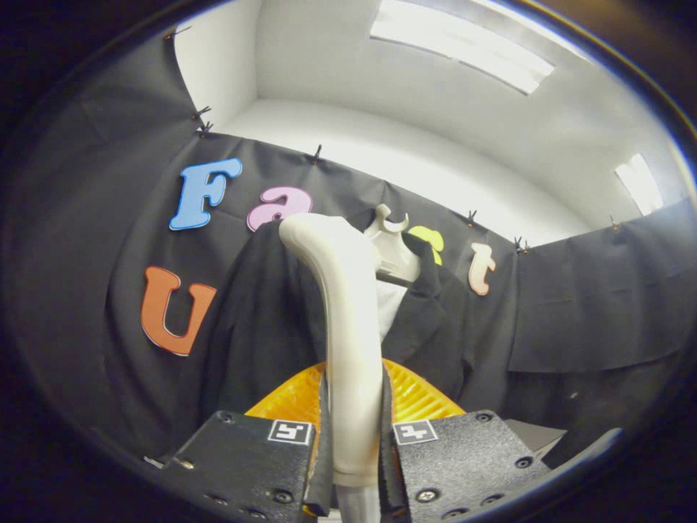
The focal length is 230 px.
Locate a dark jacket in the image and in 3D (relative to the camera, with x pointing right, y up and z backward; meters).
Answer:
(266,319), at (-0.095, -0.077, -0.250)

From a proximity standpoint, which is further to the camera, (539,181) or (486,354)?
(539,181)

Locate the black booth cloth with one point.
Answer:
(585,305)

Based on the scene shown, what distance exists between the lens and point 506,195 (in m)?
1.547

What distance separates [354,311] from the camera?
4.75 inches

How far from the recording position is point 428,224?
0.993m

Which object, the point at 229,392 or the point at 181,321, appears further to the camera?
the point at 181,321

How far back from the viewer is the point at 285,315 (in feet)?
0.854

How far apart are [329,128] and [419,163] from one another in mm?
788

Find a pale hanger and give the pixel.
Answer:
(389, 240)

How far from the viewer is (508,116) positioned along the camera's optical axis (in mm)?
1161

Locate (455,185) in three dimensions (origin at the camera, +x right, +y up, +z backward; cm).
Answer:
(75.9, 62.8, -146.7)

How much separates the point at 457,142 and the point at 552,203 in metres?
1.312

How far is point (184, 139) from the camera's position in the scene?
0.629m

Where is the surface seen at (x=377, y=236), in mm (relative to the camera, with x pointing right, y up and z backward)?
(47, 47, -380)

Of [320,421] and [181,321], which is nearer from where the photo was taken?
[320,421]

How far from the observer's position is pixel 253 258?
286mm

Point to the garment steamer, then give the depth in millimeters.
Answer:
(349, 327), 116 millimeters

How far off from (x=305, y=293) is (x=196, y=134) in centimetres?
98.0

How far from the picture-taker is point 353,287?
128 mm

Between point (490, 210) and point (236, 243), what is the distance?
1.612 metres
